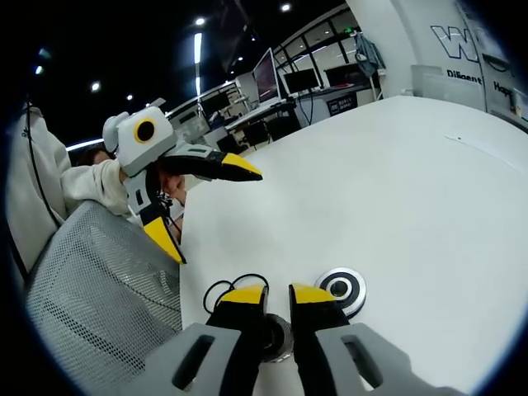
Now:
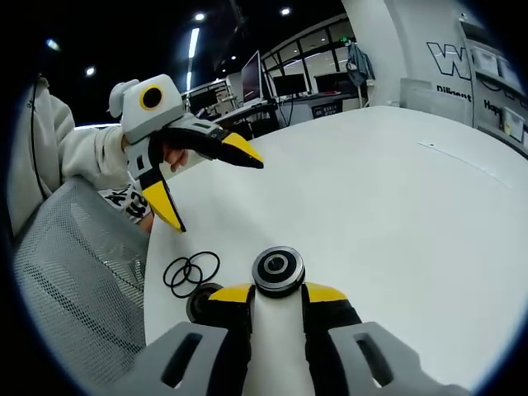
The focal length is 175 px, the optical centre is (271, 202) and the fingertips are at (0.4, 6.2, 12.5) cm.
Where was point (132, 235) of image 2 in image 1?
[160, 257]
